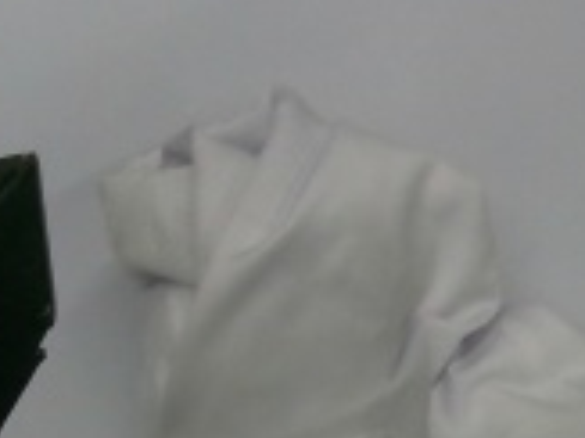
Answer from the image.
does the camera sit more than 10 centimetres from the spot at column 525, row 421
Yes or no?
yes
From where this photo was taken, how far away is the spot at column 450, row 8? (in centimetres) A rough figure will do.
Roughly 27 centimetres.
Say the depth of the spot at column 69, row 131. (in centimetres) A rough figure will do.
About 23 centimetres from the camera.
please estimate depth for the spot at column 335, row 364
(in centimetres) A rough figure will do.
14 centimetres or so.
